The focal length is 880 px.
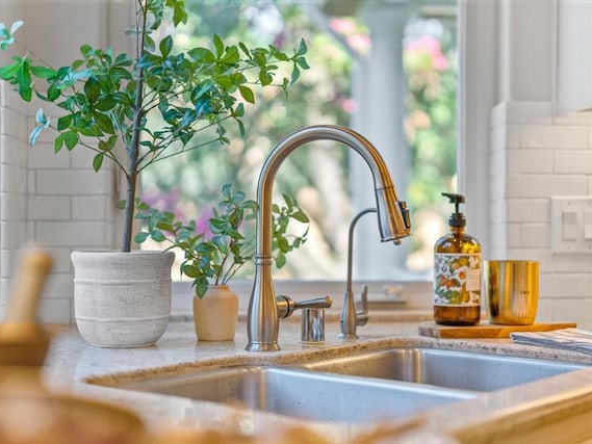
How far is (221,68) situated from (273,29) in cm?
67

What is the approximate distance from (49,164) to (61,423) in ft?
4.96

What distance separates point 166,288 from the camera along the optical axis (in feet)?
5.51

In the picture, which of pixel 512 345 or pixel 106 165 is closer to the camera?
pixel 512 345

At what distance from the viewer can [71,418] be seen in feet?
2.10

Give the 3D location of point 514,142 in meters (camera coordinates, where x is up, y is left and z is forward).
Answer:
(0.20, -0.55, 2.22)

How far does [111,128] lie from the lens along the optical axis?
1663 mm

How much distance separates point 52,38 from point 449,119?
104cm

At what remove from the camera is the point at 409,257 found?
7.68ft

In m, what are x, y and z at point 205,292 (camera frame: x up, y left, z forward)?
(-0.14, 0.18, 1.76)

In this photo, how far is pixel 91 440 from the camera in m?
0.63

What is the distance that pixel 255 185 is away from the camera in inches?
90.6

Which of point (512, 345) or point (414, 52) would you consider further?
point (414, 52)

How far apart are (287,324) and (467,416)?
46.6 inches

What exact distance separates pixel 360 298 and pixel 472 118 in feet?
1.97

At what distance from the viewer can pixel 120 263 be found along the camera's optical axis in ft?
5.27

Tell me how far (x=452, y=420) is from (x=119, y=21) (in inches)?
61.0

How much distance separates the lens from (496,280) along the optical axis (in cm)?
190

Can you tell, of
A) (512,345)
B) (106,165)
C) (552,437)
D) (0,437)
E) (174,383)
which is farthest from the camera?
(106,165)

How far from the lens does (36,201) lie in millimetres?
2057

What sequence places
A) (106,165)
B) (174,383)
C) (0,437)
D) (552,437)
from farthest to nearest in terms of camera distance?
(106,165) → (174,383) → (552,437) → (0,437)

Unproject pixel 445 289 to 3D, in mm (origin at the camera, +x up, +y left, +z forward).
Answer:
(-144, -319, 1874)
